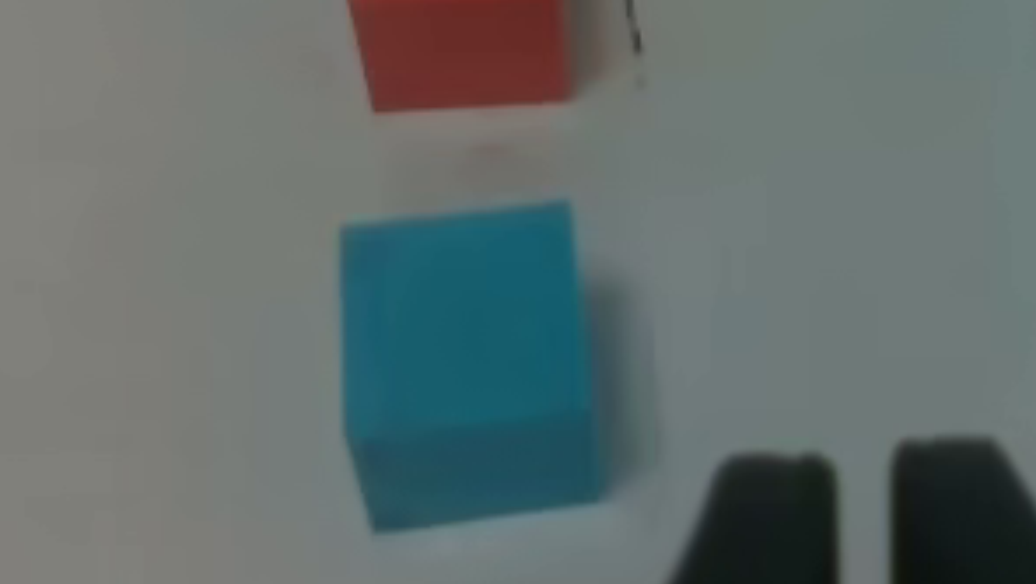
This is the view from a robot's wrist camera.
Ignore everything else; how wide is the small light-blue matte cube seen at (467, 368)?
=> 1.6 in
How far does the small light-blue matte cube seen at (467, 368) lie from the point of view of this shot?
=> 13.6 in
